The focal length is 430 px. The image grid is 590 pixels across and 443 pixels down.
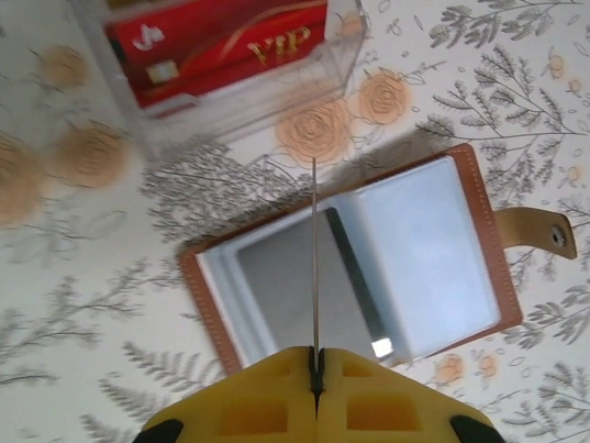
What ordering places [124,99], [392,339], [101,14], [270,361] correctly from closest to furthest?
[270,361] < [101,14] < [124,99] < [392,339]

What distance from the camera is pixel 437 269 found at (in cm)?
21.9

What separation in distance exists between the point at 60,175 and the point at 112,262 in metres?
0.044

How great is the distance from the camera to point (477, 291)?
0.225 metres

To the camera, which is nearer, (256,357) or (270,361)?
(270,361)

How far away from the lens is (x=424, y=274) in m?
0.218

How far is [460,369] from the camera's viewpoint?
252 mm

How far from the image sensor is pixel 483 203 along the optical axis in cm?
21.7

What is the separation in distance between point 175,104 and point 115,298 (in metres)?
0.093

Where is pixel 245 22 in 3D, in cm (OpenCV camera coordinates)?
(-2.0, -7.9, 16.8)

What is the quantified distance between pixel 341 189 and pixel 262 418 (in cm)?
16.3

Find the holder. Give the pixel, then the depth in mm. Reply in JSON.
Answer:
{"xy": [469, 186], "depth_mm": 214}

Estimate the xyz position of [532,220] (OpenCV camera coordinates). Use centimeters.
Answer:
(11.4, -0.1, 20.2)

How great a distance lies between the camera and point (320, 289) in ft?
0.689

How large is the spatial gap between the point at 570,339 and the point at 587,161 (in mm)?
116

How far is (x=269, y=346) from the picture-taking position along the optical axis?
206mm

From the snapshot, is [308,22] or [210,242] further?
[210,242]

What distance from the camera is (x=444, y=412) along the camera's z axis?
63 millimetres
